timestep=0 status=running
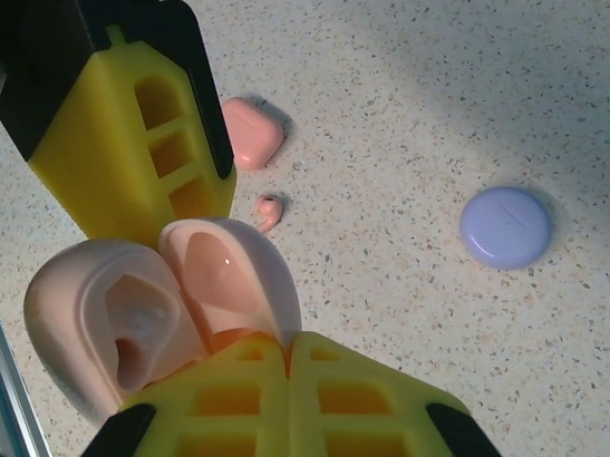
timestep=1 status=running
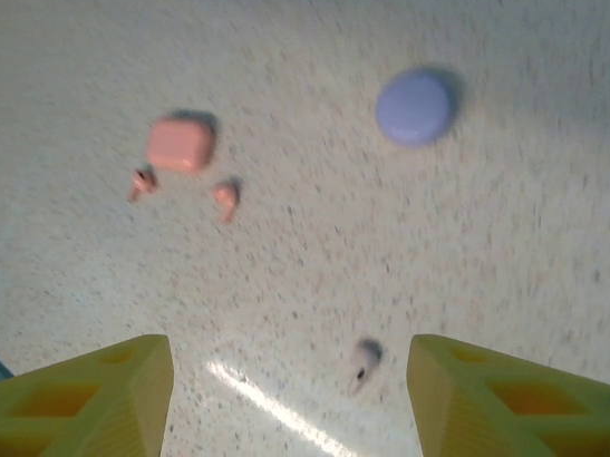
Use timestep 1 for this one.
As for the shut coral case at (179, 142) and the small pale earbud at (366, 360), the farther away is the shut coral case.
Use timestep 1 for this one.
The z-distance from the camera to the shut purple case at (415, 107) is 0.275 m.
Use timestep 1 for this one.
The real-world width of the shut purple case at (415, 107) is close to 0.048 m.
